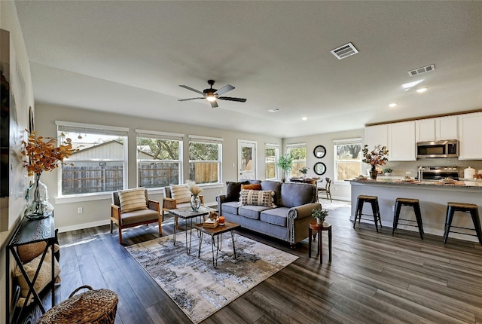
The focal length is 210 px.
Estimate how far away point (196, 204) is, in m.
3.586
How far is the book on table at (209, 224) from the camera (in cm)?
289.6
